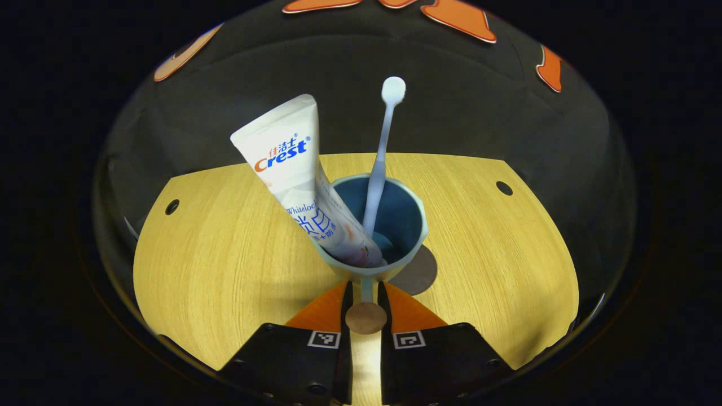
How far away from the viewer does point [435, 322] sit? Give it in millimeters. ~74 millimeters
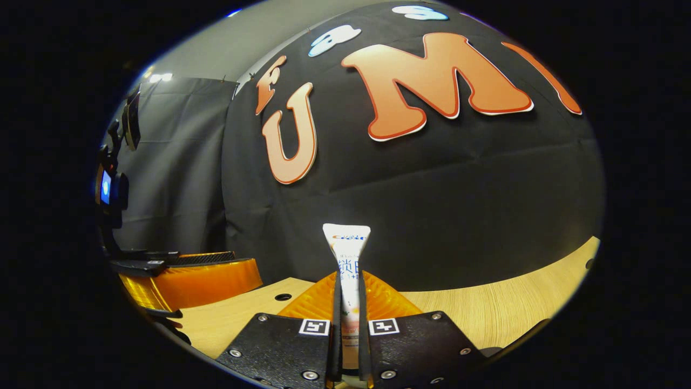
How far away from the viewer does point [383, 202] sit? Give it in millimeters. ~339 millimeters
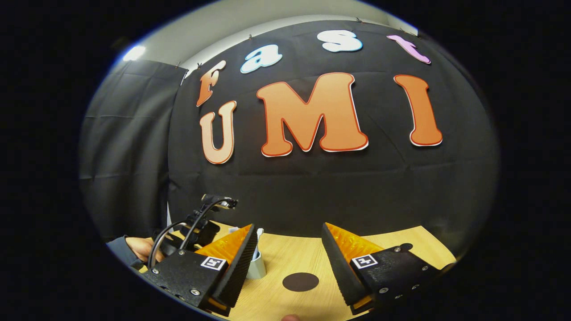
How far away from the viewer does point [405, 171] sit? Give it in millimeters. ~331 millimeters
